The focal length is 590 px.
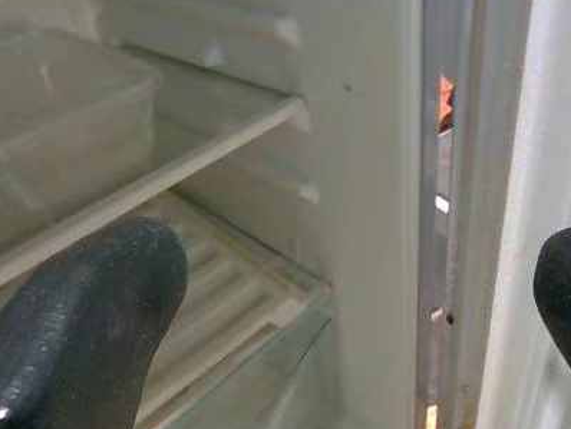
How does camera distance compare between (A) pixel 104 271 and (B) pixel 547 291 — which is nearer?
(A) pixel 104 271

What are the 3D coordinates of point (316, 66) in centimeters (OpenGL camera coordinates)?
(2.0, 9.3, -36.6)

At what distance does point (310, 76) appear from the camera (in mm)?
376

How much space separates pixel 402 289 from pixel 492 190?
14.2cm

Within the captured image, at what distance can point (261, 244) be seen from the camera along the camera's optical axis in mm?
524

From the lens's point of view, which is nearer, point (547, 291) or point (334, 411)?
point (547, 291)

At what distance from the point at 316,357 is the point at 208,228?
151mm

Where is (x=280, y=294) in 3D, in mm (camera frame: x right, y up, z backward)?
(-4, -64, -467)

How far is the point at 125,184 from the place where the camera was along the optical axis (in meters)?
0.374

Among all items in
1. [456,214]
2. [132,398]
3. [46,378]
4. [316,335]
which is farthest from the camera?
[316,335]

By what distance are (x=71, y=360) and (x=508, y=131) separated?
261mm

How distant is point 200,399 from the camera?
0.425 m

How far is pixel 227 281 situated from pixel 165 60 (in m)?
0.187

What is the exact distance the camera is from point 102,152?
1.169 ft

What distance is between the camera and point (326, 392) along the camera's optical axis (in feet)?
1.859

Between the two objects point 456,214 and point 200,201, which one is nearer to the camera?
point 456,214

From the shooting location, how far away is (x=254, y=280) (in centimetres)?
48.0

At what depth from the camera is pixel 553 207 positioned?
268 mm

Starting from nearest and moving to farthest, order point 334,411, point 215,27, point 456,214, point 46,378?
point 46,378 → point 456,214 → point 215,27 → point 334,411

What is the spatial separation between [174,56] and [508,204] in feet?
0.951

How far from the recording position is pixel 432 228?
0.382 metres

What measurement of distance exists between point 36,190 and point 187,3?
176mm

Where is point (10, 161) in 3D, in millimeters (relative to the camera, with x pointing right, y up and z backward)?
(-148, 29, -324)
